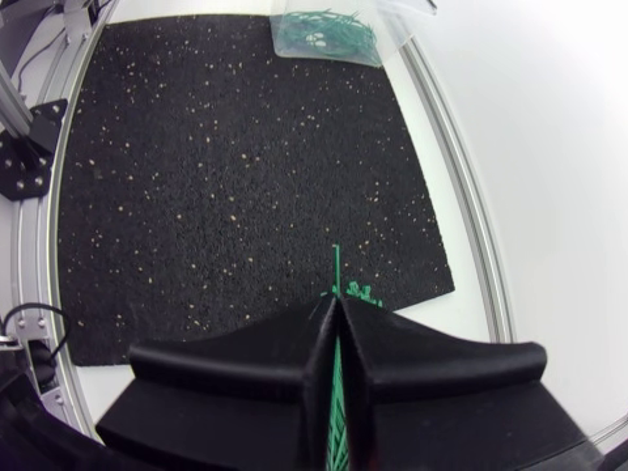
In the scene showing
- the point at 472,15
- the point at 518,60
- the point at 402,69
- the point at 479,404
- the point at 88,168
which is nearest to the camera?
the point at 479,404

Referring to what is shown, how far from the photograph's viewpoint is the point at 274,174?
409 mm

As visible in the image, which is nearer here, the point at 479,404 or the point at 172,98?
the point at 479,404

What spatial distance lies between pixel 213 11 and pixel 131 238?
0.479 meters

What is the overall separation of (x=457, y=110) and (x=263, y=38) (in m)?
0.421

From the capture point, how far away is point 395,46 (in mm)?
470

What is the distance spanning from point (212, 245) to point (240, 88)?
0.836 feet

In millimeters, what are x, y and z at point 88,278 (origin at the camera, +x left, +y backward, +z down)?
(290, -298, 58)

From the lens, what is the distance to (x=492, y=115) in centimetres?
45.6

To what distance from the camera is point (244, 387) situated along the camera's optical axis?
0.129 ft

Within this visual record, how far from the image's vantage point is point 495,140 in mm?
463

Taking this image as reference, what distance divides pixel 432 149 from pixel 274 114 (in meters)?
0.315

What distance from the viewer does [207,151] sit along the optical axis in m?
0.387

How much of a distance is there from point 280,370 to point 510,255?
0.565 m

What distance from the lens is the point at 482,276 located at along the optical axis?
49.0 centimetres

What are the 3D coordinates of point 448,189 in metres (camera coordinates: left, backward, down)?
(-0.256, -0.524, -0.088)

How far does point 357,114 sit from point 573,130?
14.64 inches

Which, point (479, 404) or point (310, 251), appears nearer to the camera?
point (479, 404)

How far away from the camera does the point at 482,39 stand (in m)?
0.423

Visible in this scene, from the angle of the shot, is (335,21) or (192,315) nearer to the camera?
(192,315)

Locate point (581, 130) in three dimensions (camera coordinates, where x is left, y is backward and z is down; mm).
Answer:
(-402, -292, -156)

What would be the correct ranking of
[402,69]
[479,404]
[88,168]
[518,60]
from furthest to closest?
[402,69] → [518,60] → [88,168] → [479,404]

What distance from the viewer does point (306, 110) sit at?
1.485 feet
